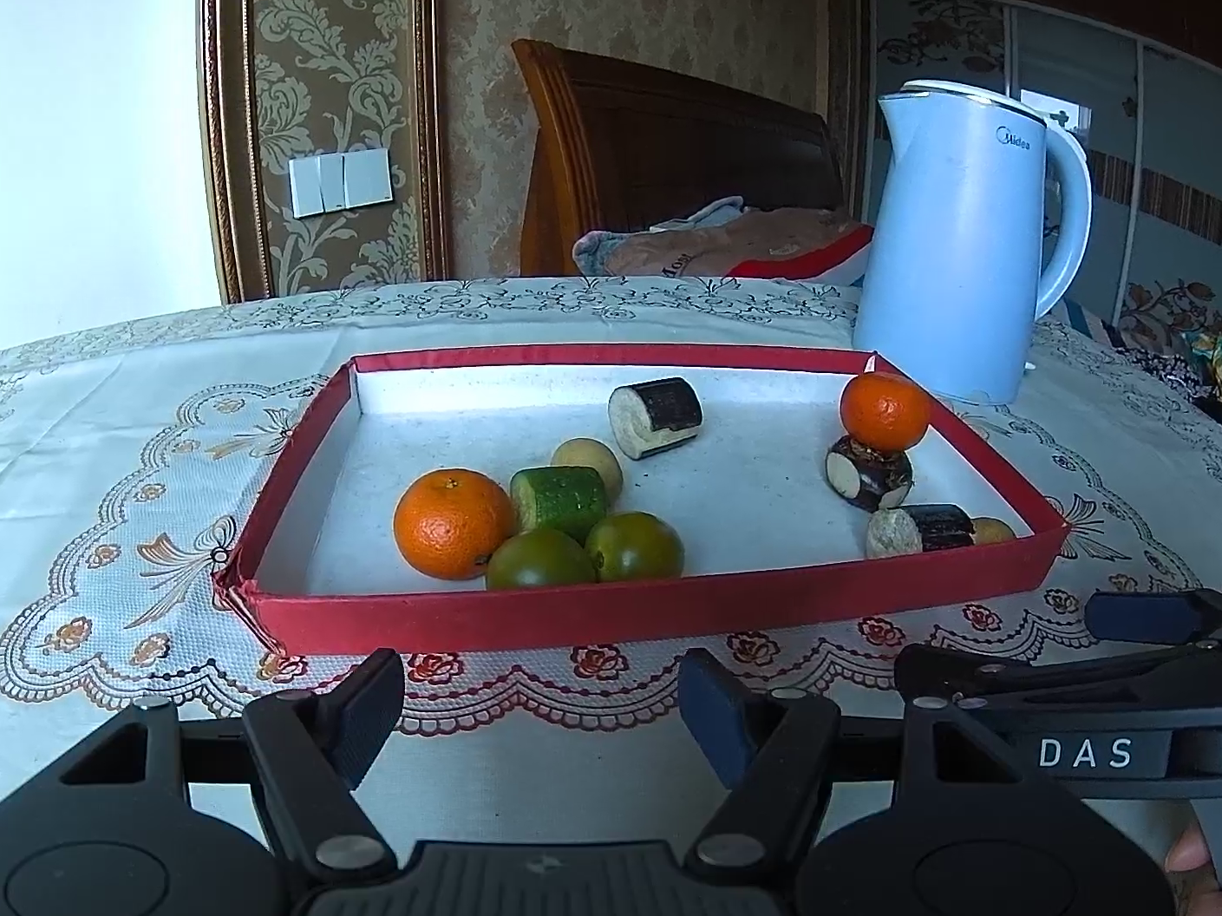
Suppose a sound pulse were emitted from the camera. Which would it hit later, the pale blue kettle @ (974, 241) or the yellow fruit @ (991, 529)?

the pale blue kettle

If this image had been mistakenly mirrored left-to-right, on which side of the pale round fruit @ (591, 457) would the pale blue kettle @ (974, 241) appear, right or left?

left

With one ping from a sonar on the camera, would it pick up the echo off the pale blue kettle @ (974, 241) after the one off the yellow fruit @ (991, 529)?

yes

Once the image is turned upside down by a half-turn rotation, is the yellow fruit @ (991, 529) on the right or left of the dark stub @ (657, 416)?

left

